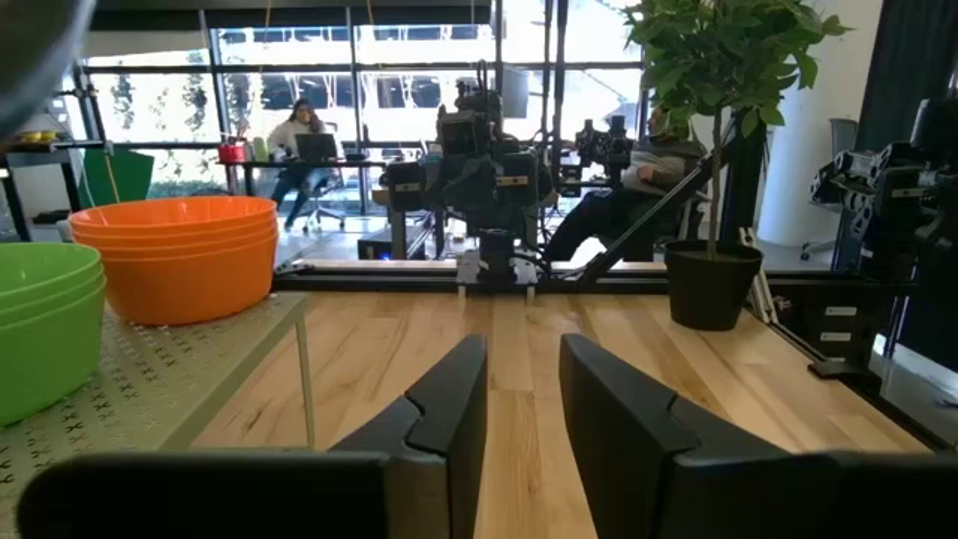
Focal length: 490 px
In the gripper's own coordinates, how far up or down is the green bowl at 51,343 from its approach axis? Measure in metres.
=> down: 0.042 m
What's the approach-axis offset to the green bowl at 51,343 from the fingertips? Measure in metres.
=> 0.085 m
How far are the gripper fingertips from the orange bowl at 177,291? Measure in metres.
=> 0.261 m
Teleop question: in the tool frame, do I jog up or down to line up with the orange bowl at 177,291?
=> down
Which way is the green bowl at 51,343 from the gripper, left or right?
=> left
